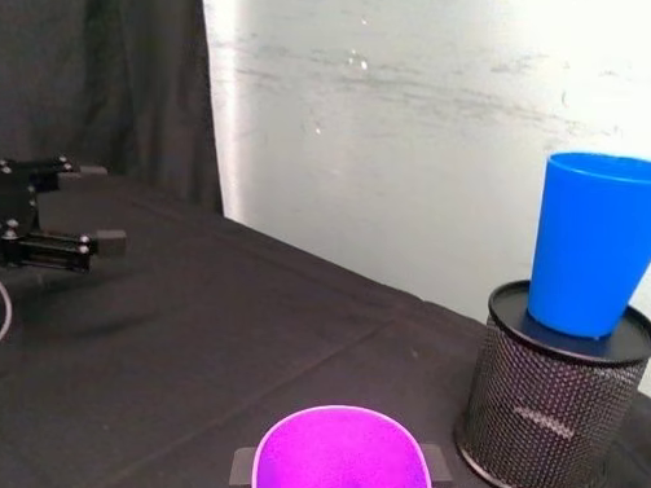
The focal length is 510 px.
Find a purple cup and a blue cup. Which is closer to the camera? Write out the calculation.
Purple cup: pixel (341, 471), depth ≈ 16.5 cm
Blue cup: pixel (610, 207), depth ≈ 21.5 cm
Depths: 16.5 < 21.5
Answer: purple cup
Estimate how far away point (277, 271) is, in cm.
53.0
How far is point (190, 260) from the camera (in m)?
0.543
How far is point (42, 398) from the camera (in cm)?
33.5
